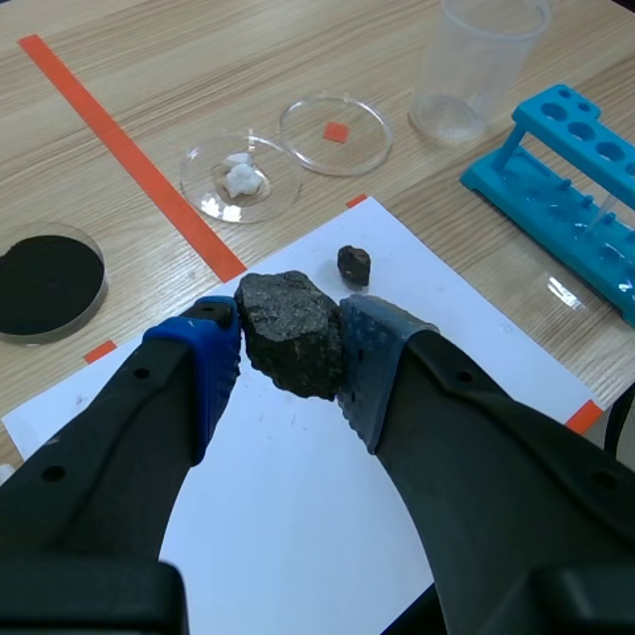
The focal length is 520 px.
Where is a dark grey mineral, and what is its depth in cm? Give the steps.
Location: (289, 319)
Opposite edges: (247, 341), (340, 332)
Apparent size = √((340 - 247)² + (341 - 332)²) = 93 px
Physical size ≈ 2.3 cm
Distance from the camera = focal length × physical size / apparent size = 520 × 2.3 / 93 = 12.9 cm
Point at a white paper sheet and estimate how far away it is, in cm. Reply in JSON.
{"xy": [277, 490], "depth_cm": 27.7}
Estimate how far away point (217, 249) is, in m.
0.354
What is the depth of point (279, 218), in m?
0.370
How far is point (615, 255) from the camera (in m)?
0.352
